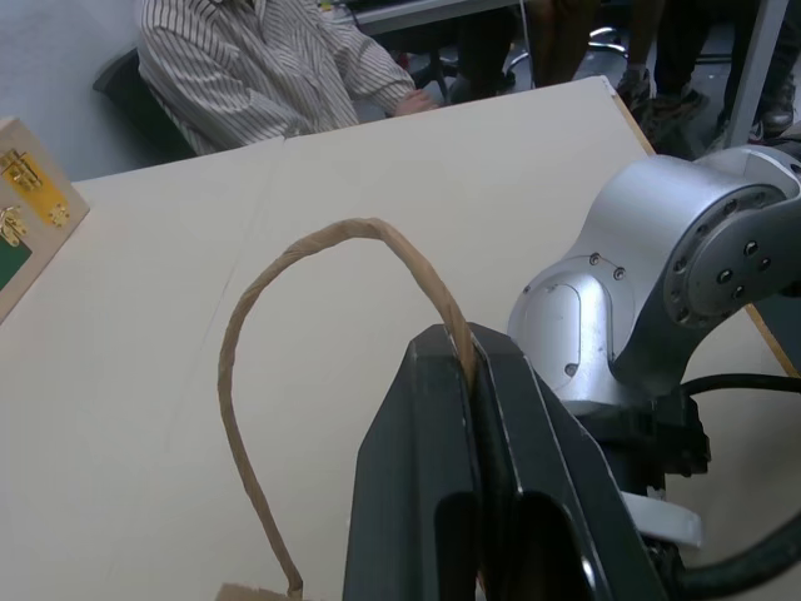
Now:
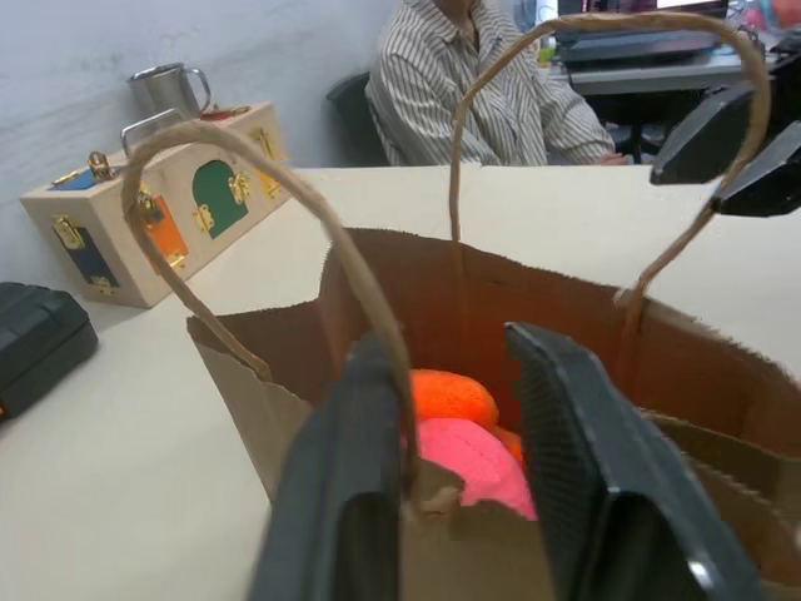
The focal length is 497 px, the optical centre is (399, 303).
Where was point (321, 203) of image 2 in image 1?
moved
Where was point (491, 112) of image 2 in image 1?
[286, 71]
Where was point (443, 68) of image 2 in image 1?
[221, 33]
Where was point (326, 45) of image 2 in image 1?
[70, 26]
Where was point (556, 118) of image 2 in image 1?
[352, 64]
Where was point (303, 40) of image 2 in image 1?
[37, 24]
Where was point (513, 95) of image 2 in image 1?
[304, 49]
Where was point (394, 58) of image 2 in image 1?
[160, 31]
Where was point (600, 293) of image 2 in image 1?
moved
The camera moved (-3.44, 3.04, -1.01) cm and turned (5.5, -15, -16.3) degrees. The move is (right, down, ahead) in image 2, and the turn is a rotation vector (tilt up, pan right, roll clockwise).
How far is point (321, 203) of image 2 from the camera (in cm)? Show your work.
Match in image 1: it moved, so can't triangulate
Depth by eye ≈ 10.7 cm
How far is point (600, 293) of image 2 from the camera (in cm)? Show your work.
Match in image 1: it moved, so can't triangulate
Depth by eye ≈ 20.8 cm
